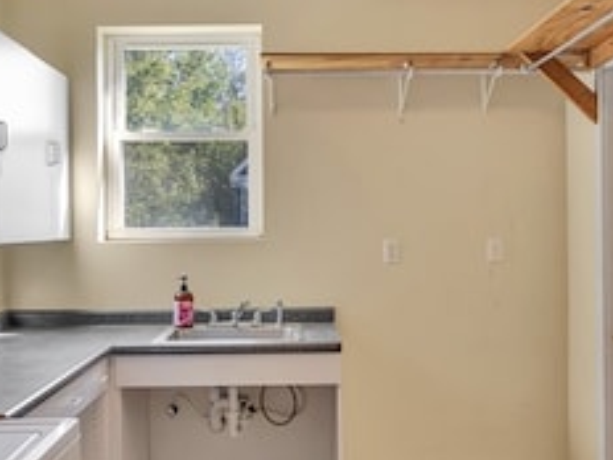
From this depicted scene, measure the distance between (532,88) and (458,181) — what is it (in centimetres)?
54

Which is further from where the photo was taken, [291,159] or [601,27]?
[291,159]

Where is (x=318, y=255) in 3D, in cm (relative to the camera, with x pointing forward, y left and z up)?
(365, -5, -11)

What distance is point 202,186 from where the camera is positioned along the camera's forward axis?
3.71 metres

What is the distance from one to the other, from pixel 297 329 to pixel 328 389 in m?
0.36

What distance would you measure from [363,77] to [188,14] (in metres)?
0.84

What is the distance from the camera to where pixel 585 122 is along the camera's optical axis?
3.46 m

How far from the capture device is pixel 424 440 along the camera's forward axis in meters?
3.64

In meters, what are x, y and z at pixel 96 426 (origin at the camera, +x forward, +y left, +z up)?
(2.98, 0.78, -0.73)

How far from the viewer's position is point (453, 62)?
3.37 metres

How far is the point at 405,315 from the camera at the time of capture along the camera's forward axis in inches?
144

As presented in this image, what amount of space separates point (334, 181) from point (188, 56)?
34.9 inches

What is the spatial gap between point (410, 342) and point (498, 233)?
24.8 inches

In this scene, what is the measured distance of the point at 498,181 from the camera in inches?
144

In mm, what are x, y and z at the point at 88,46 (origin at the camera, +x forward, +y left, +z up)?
(3636, 988, 832)

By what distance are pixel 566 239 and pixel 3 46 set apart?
8.16 feet

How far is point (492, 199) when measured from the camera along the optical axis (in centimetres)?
367

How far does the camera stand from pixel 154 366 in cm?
311

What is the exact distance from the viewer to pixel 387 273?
3656mm

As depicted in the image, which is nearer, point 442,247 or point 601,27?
point 601,27
